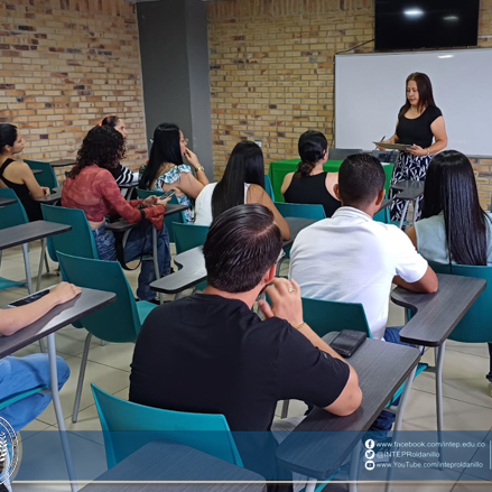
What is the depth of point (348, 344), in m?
1.68
